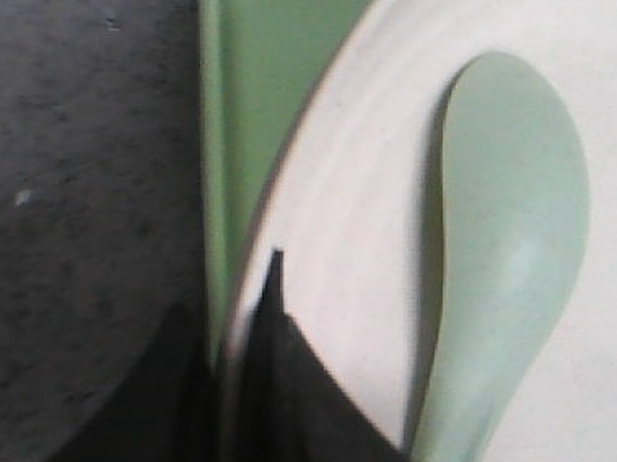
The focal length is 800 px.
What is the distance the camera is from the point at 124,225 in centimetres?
23.0

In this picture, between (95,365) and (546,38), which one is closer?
(546,38)

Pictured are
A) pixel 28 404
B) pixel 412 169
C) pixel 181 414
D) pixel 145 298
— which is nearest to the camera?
pixel 181 414

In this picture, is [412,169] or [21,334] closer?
[412,169]

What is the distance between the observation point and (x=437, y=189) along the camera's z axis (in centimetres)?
17.9

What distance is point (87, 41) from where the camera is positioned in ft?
0.755

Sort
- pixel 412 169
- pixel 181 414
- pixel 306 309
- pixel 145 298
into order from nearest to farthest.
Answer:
pixel 181 414, pixel 306 309, pixel 412 169, pixel 145 298

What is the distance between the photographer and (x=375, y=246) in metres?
0.168

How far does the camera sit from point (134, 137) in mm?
236

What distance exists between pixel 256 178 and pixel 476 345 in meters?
0.100

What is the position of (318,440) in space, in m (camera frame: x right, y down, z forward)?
(0.001, 0.021, 0.083)

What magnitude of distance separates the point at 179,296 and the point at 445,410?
90mm

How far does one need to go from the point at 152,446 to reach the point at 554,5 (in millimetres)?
149

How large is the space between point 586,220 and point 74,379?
13.9 cm

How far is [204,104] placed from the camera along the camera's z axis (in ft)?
0.812

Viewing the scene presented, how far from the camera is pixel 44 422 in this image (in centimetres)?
20.9

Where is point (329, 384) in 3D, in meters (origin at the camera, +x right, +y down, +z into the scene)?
(0.002, 0.018, 0.097)

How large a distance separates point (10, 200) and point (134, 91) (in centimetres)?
5.2

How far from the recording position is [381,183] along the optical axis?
0.166 metres

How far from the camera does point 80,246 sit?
0.221 m

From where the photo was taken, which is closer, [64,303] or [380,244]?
[380,244]

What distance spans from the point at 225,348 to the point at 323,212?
46mm

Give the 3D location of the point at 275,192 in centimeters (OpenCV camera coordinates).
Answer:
(-0.5, -0.6, 11.9)
